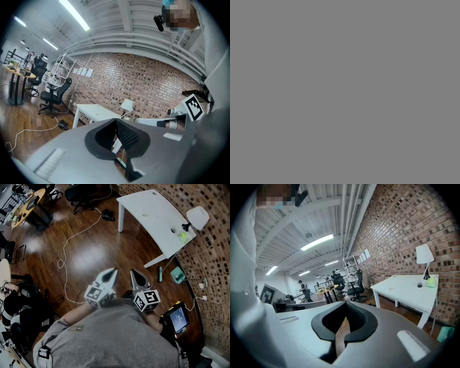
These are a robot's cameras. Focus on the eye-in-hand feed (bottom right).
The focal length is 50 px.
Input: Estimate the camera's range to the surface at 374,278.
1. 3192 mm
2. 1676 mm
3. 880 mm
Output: 2.
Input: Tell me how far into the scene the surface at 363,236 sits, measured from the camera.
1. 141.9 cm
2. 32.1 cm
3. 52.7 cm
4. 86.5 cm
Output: 1.
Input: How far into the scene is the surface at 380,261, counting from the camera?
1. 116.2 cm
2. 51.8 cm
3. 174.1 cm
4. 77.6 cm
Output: 1.
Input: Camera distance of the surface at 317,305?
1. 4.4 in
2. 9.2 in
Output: 1.
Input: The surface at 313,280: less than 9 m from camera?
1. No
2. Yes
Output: 2.
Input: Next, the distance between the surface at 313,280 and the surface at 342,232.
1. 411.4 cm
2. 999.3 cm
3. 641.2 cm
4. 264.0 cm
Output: 1.
